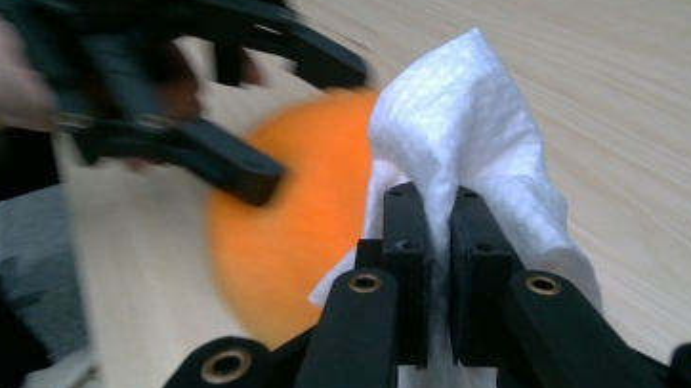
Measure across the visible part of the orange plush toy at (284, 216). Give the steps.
True size ≈ 8.5 cm
Edge pixels: (236, 312), (348, 93)
Size in pixels = √((348 - 236)² + (312 - 93)²) = 246 px
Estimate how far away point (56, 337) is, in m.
1.012
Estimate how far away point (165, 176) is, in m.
0.293
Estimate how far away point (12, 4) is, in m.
0.145
